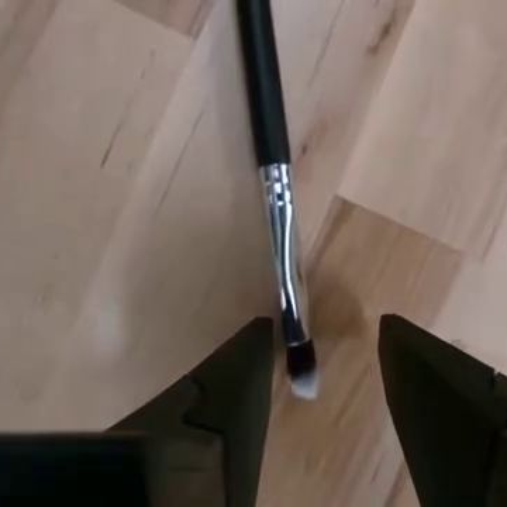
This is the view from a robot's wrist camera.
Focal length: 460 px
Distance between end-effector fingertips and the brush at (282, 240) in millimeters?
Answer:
25
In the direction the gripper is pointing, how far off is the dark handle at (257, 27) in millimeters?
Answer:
13
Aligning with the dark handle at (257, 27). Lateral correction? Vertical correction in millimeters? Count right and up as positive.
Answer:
-18, 67
